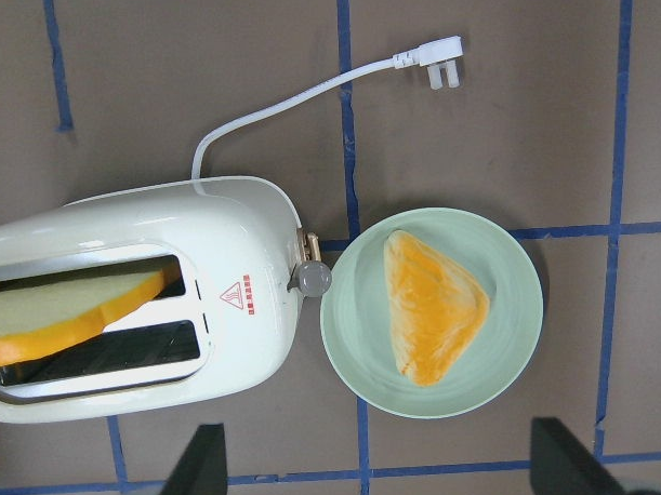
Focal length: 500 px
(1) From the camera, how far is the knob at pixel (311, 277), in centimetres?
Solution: 32.3 cm
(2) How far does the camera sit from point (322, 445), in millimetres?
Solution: 498 mm
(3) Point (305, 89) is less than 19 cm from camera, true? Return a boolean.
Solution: false
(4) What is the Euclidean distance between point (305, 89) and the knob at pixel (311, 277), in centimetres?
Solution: 18.5 cm
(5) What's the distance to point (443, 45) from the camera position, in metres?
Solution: 0.396 m
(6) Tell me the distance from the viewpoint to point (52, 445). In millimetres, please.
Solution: 501 mm
